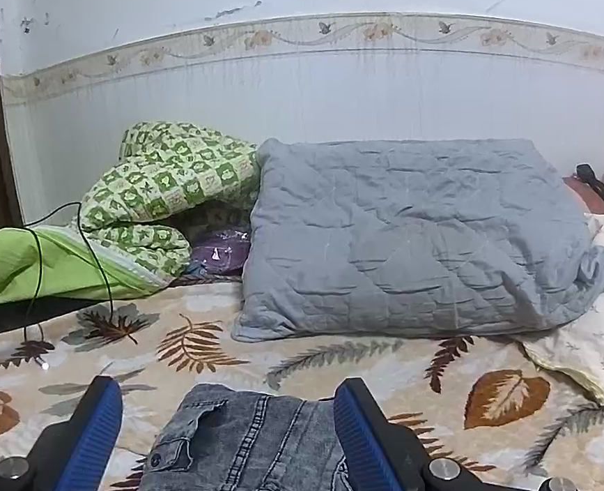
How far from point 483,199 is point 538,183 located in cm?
12.8

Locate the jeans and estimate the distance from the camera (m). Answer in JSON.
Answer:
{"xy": [259, 446], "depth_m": 0.390}

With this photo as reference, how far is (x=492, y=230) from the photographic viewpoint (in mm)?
648

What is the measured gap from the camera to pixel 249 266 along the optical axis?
73.1 centimetres

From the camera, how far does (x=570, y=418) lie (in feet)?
1.456

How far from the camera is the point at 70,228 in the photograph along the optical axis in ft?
2.335

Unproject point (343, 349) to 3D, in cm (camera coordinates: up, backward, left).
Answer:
(-16.2, -65.9, -6.7)

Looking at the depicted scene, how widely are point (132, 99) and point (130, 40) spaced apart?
0.175m

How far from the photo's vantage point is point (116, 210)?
0.752 m

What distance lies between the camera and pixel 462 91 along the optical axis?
967 mm

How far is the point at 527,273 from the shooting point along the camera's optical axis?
1.968 ft

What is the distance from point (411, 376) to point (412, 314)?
0.100 m

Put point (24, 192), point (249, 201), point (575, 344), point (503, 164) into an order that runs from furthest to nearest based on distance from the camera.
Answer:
point (24, 192), point (249, 201), point (503, 164), point (575, 344)

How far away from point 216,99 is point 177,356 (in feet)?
2.307

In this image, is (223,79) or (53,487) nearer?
(53,487)

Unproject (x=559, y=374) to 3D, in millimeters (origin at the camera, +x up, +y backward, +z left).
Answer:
(-184, -551, -405)

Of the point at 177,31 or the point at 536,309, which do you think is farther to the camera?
the point at 177,31

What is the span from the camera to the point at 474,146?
76.4 centimetres
